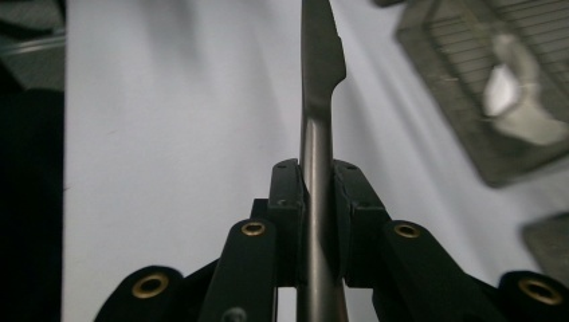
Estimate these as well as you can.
How far is the spot at pixel (325, 66) from where the picture was taken? Reply in plain English.
Answer: Somewhere near 13.7cm.
dist the knife located at (320, 61) to the handle located at (316, 222)? Reply in plain English.
Answer: Close to 8.4cm.
How far off is the knife located at (320, 61) from whoever took this picture? Reply in plain English.
Answer: That's 13.9cm.
what's the real distance the spot at pixel (556, 204) to the spot at pixel (325, 66)
Reply in plain English.
Answer: That's roughly 17.6cm.
Of the handle located at (316, 222) and the spot at pixel (548, 31), which sits deeper in the scene? Reply in plain English.
Answer: I'd go with the spot at pixel (548, 31).
